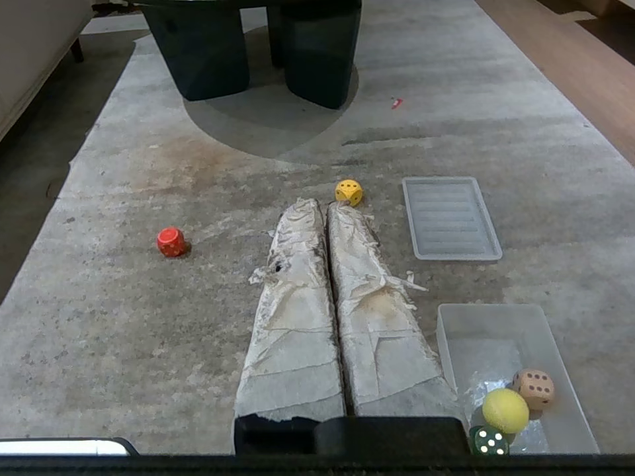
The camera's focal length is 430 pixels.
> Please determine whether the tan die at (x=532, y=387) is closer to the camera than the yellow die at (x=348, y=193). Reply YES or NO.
YES
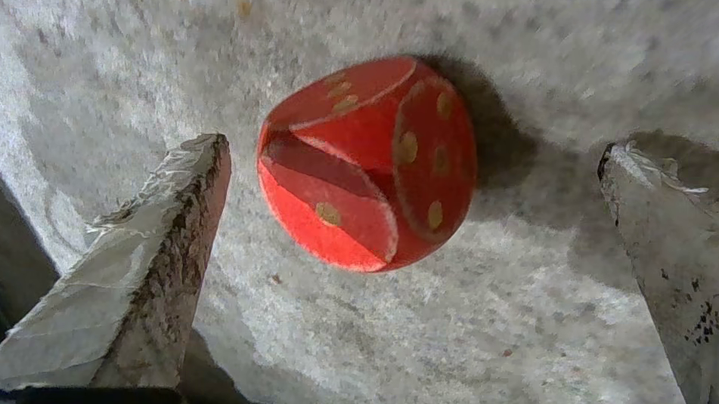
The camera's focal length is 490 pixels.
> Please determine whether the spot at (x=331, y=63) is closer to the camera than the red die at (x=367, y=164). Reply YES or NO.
NO
